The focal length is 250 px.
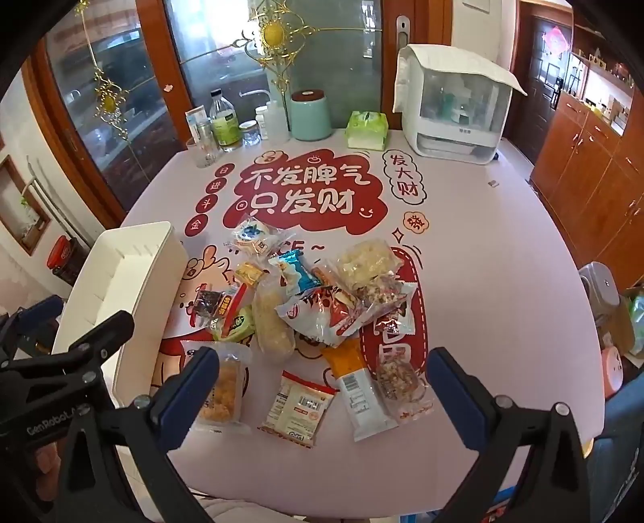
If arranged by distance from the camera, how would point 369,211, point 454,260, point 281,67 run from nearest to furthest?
1. point 454,260
2. point 369,211
3. point 281,67

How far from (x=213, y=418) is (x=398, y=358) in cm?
23.7

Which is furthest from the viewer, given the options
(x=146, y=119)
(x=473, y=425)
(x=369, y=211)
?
(x=146, y=119)

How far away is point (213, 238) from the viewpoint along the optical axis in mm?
427

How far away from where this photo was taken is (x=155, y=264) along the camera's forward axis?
0.987 feet

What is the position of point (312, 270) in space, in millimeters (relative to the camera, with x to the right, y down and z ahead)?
(-15, -10, 358)

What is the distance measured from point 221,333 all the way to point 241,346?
4.8cm

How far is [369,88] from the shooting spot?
0.550 meters

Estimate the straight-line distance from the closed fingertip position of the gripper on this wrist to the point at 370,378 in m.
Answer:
0.173

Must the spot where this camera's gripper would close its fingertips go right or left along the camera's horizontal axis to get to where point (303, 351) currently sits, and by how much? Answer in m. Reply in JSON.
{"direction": "left", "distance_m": 0.026}

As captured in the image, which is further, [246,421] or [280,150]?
[280,150]

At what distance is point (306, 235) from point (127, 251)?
15.61 inches

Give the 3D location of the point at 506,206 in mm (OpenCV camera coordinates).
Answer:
(414, -159, 425)

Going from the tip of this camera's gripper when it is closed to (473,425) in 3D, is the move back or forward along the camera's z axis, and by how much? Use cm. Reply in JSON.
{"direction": "back", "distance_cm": 6.8}

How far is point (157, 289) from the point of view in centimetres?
30.7

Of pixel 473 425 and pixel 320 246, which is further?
pixel 320 246

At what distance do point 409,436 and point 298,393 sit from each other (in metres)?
0.145

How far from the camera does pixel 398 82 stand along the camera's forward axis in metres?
0.457

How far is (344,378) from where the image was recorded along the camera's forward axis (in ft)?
0.874

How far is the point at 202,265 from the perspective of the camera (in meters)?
0.393

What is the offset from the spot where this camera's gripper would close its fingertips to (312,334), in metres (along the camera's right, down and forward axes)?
(-0.013, 0.030, 0.150)

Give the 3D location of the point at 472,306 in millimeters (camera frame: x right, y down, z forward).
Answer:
(222, 43, 317)

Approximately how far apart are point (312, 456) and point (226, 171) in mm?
623

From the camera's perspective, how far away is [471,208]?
42.5 cm

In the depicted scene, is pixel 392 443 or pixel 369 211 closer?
pixel 392 443

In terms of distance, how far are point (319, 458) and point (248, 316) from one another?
0.673 ft

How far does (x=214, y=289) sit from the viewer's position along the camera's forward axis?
36.4 cm
